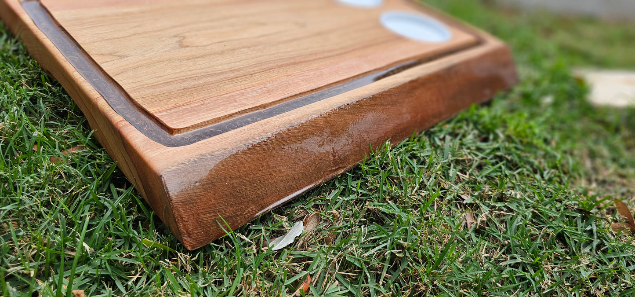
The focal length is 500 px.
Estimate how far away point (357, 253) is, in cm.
30.2
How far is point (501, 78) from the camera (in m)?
0.47
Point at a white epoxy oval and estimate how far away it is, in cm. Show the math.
Pixel: (415, 26)
Edges: (379, 17), (451, 35)
Apparent span = sqrt((451 - 379)^2 + (35 - 17)^2) = 74 px
True span: about 7.0 cm
Distance from the camera = focal length * true span / apparent span = 500 * 7.0 / 74 = 47.3 cm
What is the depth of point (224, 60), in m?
0.34
